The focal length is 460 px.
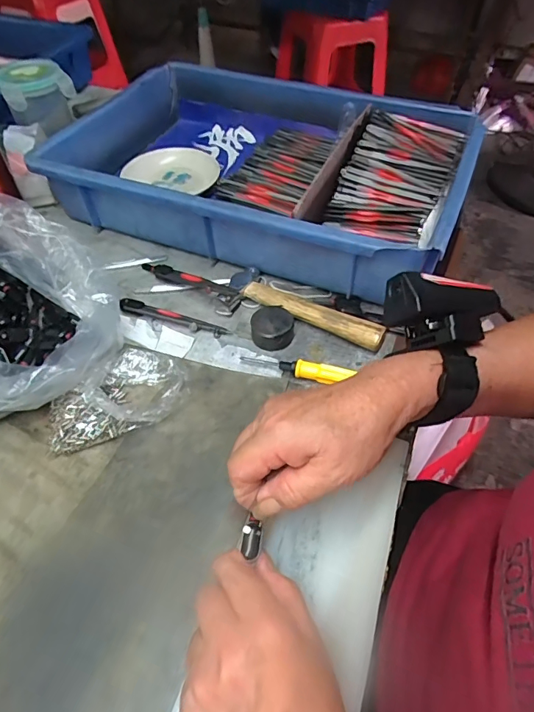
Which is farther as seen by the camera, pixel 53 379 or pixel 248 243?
pixel 248 243

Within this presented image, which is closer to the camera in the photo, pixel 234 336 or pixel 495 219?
pixel 234 336

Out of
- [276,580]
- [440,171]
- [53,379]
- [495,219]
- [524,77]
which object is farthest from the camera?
[524,77]

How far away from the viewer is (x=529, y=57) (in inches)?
81.23

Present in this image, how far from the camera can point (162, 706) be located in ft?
0.84

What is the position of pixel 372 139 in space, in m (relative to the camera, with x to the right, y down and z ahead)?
(0.119, -0.245, 0.520)

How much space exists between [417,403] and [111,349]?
0.25 meters

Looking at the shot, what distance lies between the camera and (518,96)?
203.4 cm

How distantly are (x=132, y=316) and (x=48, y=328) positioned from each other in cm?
7.4

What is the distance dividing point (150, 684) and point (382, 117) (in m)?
0.58

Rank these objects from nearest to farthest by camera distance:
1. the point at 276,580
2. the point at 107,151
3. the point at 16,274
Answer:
the point at 276,580, the point at 16,274, the point at 107,151

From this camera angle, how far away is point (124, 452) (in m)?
0.35

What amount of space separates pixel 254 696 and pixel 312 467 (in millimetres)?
106

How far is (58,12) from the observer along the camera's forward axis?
170.5 cm

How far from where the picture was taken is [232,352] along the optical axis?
41.4 centimetres

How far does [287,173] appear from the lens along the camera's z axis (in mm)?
557

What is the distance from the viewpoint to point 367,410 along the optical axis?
0.25 metres

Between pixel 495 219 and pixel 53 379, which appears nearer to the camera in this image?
pixel 53 379

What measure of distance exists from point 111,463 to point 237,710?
0.636 ft

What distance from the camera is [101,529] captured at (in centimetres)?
31.5

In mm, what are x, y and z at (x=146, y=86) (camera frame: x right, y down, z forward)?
(-165, -368, 628)

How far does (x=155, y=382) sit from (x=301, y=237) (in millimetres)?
178

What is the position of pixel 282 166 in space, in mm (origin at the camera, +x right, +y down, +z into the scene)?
(18, -230, 560)
